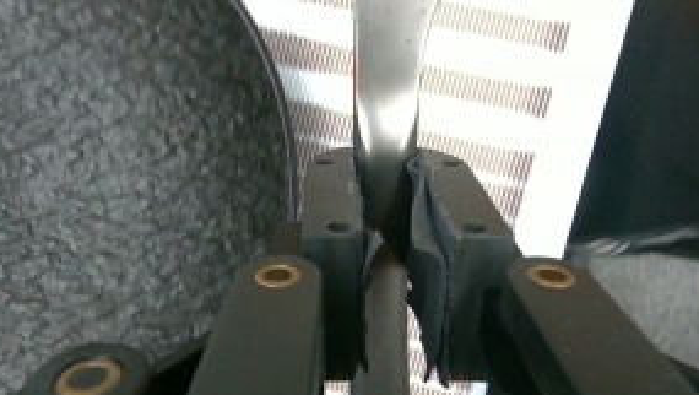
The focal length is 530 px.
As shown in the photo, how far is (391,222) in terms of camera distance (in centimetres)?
9.6

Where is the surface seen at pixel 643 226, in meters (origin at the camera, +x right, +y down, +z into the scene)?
(0.176, 0.018, 0.317)

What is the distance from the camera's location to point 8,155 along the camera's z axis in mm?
195

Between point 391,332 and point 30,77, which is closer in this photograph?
point 391,332

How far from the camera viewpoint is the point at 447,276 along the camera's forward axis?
0.079 meters

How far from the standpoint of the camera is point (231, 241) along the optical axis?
18.6 cm

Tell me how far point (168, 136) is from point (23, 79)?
0.059 meters

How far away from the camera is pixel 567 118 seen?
18.2cm

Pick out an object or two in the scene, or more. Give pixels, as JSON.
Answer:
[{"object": "flat silver metal utensil", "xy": [403, 42]}]

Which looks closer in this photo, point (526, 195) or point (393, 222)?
point (393, 222)

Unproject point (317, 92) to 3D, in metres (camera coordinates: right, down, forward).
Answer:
(-0.011, -0.037, 0.190)

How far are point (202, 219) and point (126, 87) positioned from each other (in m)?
0.054

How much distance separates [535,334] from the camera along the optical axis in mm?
65

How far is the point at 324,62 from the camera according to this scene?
19.0cm

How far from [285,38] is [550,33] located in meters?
0.091

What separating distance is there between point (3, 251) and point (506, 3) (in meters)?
0.203

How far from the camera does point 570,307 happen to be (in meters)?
0.068
